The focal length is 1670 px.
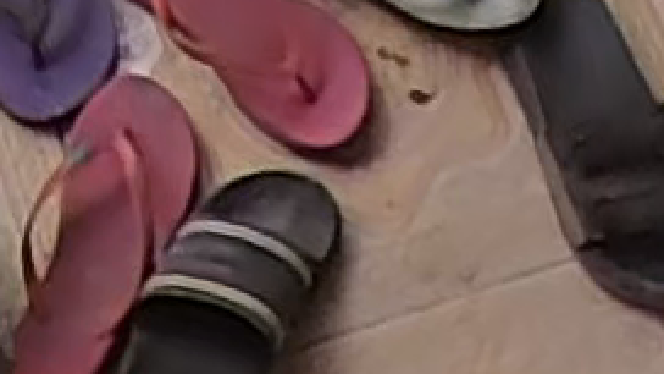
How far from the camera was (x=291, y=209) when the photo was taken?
1.176m

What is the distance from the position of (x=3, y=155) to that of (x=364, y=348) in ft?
0.972

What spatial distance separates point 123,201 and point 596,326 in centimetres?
33.9

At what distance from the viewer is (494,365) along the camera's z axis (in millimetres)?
1143

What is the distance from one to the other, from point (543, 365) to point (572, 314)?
42mm

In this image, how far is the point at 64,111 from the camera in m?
1.202

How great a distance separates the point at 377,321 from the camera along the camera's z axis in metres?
1.157

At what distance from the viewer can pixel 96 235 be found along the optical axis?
117.3cm

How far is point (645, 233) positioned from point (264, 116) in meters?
0.284

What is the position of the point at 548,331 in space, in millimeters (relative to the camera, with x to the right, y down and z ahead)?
(149, 99, 1148)

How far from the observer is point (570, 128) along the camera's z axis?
1.156 metres

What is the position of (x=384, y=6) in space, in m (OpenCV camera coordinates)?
(0.039, -0.134, 1.243)

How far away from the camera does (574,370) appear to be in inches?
44.90

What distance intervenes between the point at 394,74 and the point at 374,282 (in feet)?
0.526

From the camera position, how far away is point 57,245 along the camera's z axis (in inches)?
46.80

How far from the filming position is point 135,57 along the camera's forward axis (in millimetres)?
1227

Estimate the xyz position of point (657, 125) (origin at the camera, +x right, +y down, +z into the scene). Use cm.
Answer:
(23.0, -4.3, 118.0)

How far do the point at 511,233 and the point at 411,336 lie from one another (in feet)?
0.335
